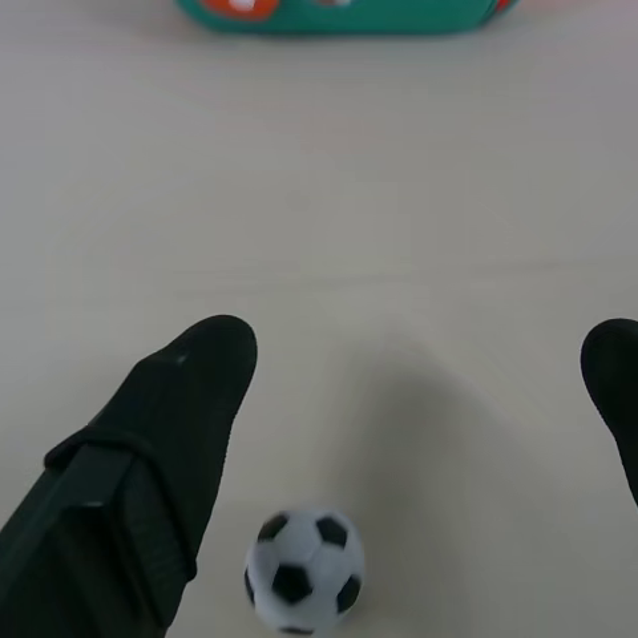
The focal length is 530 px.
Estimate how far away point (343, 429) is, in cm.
12.4
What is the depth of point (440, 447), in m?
0.121
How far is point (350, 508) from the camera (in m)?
0.109
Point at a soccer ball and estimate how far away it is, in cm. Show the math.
Pixel: (303, 572)
Opposite edges: (245, 572), (363, 572)
Size in the image = 363 - 245 = 118 px
Real size ~ 2.2 cm
Depth = focal length * real size / size in the image = 530 * 2.2 / 118 = 9.9 cm
